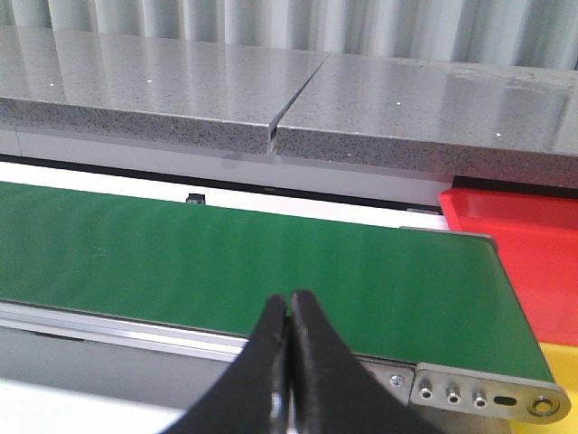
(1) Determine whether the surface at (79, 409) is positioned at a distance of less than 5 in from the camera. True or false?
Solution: False
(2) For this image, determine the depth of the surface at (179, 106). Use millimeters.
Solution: 579 mm from the camera.
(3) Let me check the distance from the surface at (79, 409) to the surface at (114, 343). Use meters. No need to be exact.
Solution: Looks like 0.06 m.
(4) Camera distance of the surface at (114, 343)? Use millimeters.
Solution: The depth is 275 mm.
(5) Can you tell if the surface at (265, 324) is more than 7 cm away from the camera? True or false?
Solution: True
